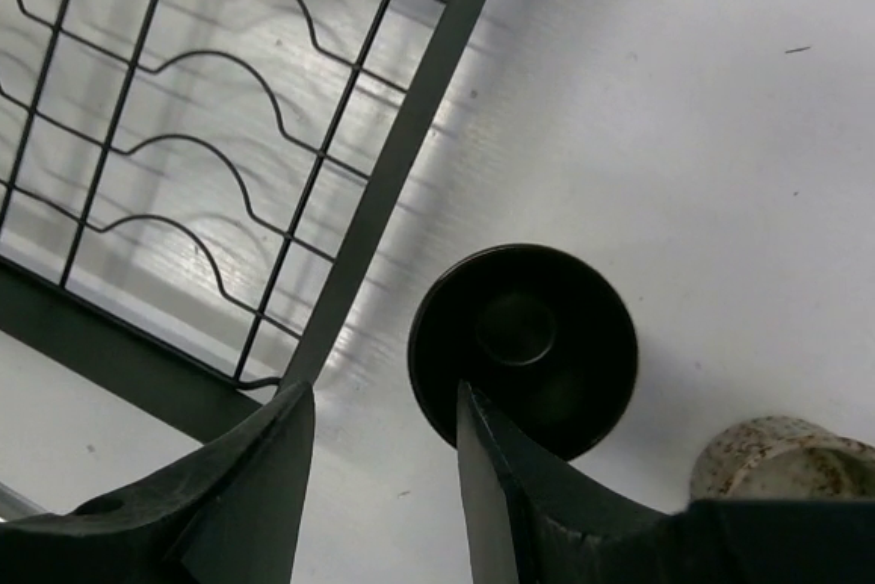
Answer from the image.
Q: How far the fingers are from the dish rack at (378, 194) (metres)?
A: 0.079 m
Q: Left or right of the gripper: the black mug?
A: right
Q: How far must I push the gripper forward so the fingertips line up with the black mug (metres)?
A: 0.072 m
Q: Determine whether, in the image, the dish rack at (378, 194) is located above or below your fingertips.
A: above
